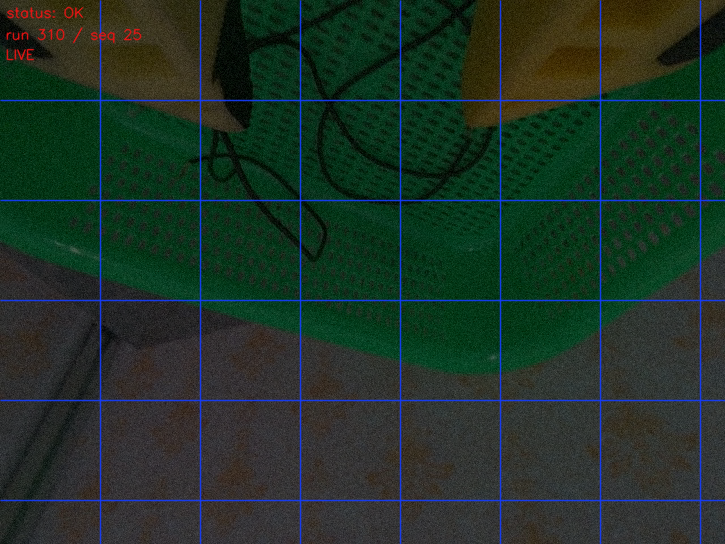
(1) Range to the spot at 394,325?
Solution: It's roughly 0.302 m from the lens.
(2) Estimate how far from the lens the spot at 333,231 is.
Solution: Roughly 0.319 m.
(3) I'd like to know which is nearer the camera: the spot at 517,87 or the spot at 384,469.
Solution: Should be the spot at 517,87.
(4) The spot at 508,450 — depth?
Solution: That's 0.288 m.
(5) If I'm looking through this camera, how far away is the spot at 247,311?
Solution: The spot at 247,311 sits about 0.269 m away.
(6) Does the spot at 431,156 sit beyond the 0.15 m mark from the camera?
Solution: Yes
